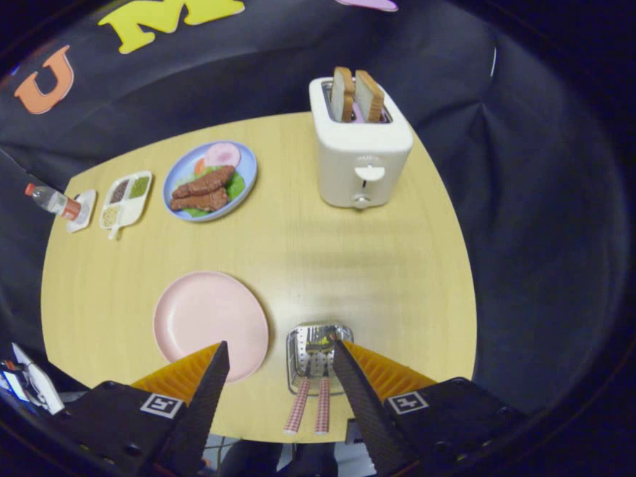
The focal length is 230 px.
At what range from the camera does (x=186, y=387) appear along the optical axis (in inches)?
2.77

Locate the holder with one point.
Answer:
(295,358)

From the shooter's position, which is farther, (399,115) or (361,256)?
(361,256)

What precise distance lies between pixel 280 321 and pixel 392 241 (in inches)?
9.30

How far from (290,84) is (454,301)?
67.1cm

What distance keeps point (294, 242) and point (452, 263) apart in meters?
0.29

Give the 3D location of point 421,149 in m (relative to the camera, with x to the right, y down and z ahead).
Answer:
(0.248, -0.234, 0.466)

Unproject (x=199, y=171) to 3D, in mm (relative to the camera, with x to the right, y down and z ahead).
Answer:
(-234, -159, 410)

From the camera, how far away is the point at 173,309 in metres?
0.32

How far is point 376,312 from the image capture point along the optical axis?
0.34m

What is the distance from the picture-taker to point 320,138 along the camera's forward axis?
25.8 cm

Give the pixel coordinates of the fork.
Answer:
(322, 386)

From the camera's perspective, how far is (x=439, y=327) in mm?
326

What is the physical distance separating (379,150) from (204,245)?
0.33 meters

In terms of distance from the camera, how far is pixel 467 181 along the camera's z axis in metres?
0.72

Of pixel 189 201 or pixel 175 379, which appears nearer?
pixel 175 379

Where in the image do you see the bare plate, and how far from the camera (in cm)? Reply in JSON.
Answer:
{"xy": [207, 321], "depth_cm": 31.6}

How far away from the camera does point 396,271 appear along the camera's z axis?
0.36 metres

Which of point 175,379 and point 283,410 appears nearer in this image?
point 175,379

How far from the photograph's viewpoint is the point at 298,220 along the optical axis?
396mm
